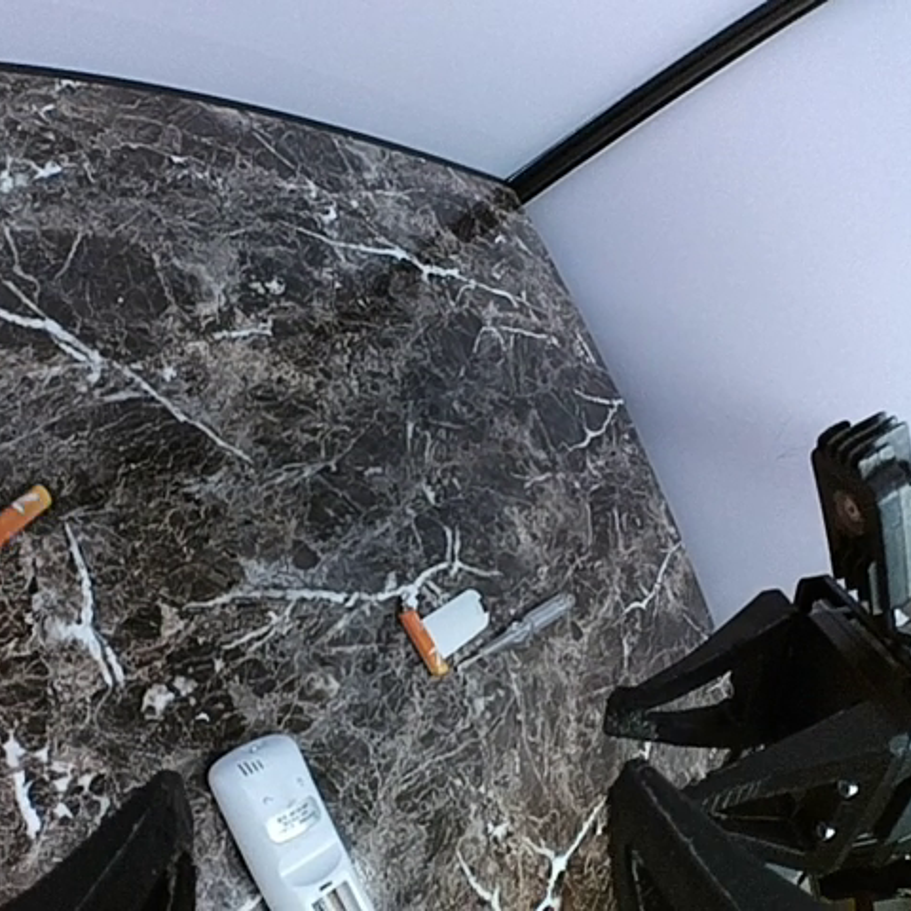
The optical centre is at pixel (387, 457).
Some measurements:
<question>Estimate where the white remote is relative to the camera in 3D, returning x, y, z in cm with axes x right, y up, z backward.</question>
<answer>-4.8, -14.4, -24.1</answer>
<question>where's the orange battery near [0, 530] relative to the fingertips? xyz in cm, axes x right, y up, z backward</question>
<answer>-15.7, 2.5, -13.5</answer>
